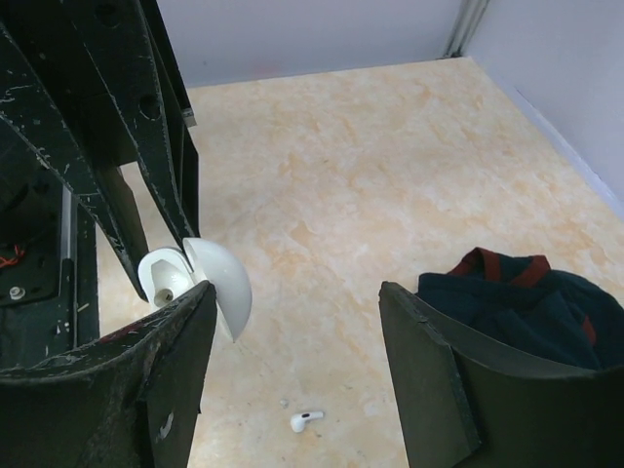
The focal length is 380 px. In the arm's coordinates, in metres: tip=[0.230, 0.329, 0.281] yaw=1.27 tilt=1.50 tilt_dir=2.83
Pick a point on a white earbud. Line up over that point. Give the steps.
White earbud: at (297, 421)
Spot straight below the gripper: (272, 419)
Offset right in the picture ≈ 0.024 m
Offset up in the picture ≈ -0.004 m
Picture right, in the arm's axes = (cos(yaw), sin(yaw)) = (cos(1.27), sin(1.27)) = (0.296, 0.955)
Picture up, in the arm's axes = (-sin(yaw), cos(yaw)) = (-0.955, 0.296)
Move = offset right × picture right + offset up × picture up = 0.024 × (0.296, 0.955) + (-0.004) × (-0.955, 0.296) = (0.011, 0.022) m
Target = tip + move = (0.230, 0.329) + (0.011, 0.022) = (0.241, 0.351) m
Length of the move = √(0.011² + 0.022²) = 0.025 m
Lined up before moving (within 0.02 m)? 0.025 ≥ 0.02, so no
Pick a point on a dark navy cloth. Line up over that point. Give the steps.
Dark navy cloth: at (547, 312)
Spot straight below the gripper: (272, 419)
Offset right in the picture ≈ 0.265 m
Offset up in the picture ≈ 0.088 m
Picture right, in the arm's axes = (cos(yaw), sin(yaw)) = (cos(1.27), sin(1.27)) = (0.296, 0.955)
Picture up, in the arm's axes = (-sin(yaw), cos(yaw)) = (-0.955, 0.296)
Move = offset right × picture right + offset up × picture up = 0.265 × (0.296, 0.955) + 0.088 × (-0.955, 0.296) = (-0.006, 0.279) m
Target = tip + move = (0.230, 0.329) + (-0.006, 0.279) = (0.224, 0.608) m
Length of the move = √((-0.006)² + 0.279²) = 0.279 m
Lined up before moving (within 0.02 m)? 0.279 ≥ 0.02, so no
